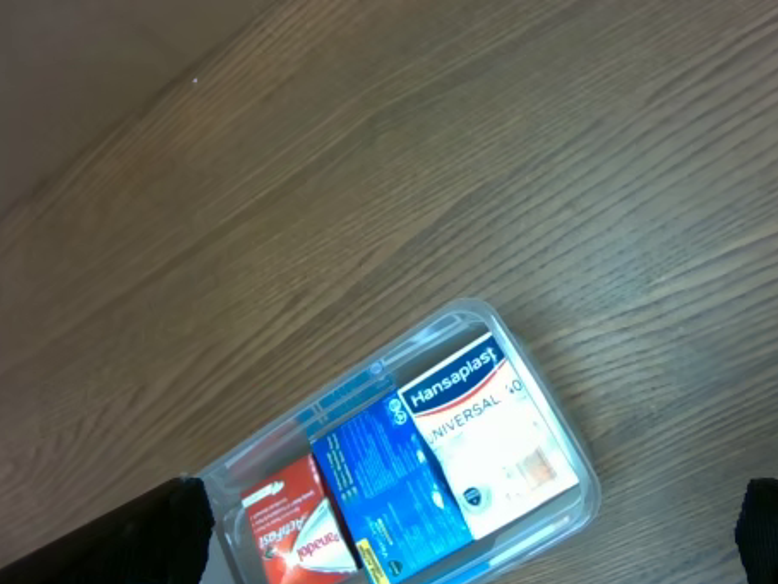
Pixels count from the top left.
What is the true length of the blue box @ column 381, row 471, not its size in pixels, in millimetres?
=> 110
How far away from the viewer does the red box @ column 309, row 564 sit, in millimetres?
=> 386
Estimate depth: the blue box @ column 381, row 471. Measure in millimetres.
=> 373
